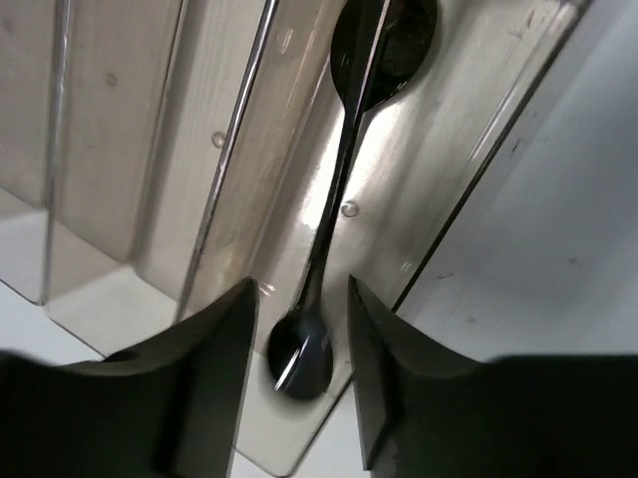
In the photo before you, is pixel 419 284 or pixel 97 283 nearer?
pixel 419 284

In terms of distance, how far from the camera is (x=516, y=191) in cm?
16.2

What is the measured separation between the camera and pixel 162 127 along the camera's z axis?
0.702 feet

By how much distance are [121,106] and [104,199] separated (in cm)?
6.3

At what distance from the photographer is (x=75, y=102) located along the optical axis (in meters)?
0.231

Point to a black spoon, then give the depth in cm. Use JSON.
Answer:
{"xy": [334, 199], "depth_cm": 18.7}

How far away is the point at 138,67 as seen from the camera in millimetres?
207

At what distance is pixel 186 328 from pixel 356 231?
0.367 feet

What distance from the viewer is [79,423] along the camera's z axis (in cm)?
4.5

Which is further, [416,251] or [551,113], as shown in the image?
[416,251]

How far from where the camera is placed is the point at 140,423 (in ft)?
0.181

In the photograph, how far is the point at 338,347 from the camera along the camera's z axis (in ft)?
0.713

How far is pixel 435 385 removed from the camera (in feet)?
0.142

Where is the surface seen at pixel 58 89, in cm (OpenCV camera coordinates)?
(-15.6, -9.3, 23.1)

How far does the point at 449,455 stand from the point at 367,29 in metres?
0.152

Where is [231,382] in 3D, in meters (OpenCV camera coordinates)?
(-0.024, 0.038, 0.106)

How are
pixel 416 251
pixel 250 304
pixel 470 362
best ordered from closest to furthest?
1. pixel 470 362
2. pixel 250 304
3. pixel 416 251

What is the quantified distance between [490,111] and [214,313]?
0.428 feet
